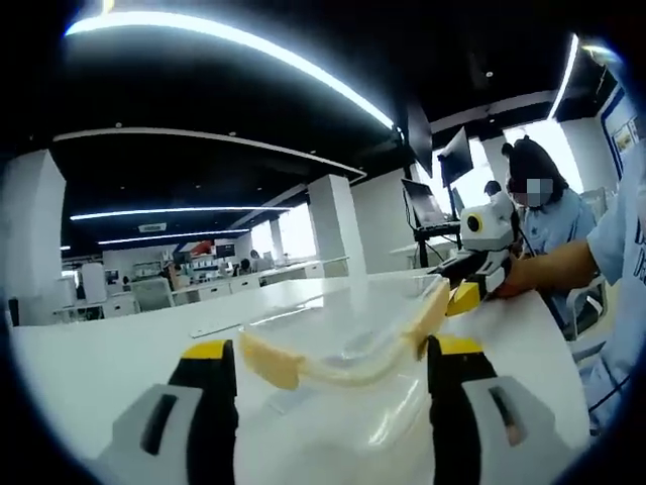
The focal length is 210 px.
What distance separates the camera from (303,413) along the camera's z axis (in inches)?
5.28

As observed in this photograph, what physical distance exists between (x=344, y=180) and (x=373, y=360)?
528.0cm

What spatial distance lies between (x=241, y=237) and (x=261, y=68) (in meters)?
5.617

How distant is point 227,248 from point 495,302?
5.966 m

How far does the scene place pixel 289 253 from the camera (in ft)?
20.776

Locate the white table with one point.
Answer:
(120, 354)

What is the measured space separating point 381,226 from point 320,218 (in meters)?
1.565

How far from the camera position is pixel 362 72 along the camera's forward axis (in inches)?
82.17

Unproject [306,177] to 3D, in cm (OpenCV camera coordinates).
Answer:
(-54.8, -156.7, 500.3)

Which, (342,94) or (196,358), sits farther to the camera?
(342,94)

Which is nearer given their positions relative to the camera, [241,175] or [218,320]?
[218,320]

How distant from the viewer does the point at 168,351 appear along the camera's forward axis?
0.271 meters

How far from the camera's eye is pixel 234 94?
2021 millimetres

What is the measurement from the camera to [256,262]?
16.373 ft

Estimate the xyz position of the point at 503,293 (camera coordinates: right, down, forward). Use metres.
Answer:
(0.283, 0.084, 0.251)

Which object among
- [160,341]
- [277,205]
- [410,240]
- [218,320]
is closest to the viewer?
[160,341]

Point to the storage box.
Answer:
[353, 334]

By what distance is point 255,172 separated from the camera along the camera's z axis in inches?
163.16

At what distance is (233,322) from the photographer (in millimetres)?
464
